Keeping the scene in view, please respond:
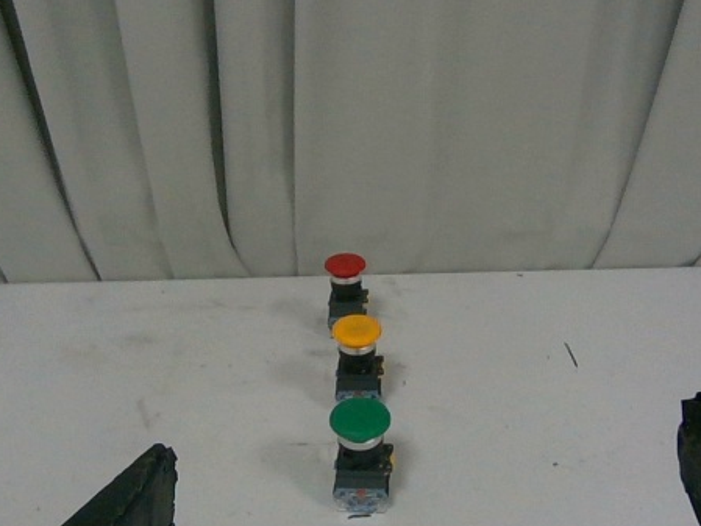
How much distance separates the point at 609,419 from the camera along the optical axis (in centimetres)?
48.3

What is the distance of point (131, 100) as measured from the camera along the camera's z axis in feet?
1.983

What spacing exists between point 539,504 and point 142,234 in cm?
48.7

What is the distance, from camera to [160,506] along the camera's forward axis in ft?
0.297

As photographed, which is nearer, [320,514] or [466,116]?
[320,514]

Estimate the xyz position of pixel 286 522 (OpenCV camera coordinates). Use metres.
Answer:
(-0.043, 0.173, 0.403)

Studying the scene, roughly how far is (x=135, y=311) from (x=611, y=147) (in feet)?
1.681

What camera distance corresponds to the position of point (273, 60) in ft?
1.876

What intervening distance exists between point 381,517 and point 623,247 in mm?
435

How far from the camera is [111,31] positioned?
57.5 cm

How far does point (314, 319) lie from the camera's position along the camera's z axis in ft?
2.065

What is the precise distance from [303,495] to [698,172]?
1.633 ft

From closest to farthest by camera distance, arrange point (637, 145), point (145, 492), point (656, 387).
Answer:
point (145, 492)
point (656, 387)
point (637, 145)

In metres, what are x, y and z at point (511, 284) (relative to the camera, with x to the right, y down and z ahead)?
(0.176, 0.024, 0.678)

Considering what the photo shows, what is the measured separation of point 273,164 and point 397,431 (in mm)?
294

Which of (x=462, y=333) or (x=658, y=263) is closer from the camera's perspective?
(x=462, y=333)

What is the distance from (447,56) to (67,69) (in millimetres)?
348

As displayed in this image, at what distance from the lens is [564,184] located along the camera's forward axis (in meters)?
0.638

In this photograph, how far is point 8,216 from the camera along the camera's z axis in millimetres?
667

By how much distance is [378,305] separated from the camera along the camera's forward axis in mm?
650

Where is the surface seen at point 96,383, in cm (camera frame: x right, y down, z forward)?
(-22.7, 10.7, 54.7)

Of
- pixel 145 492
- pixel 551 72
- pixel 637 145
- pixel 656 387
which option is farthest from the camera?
pixel 637 145

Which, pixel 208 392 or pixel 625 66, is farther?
pixel 625 66
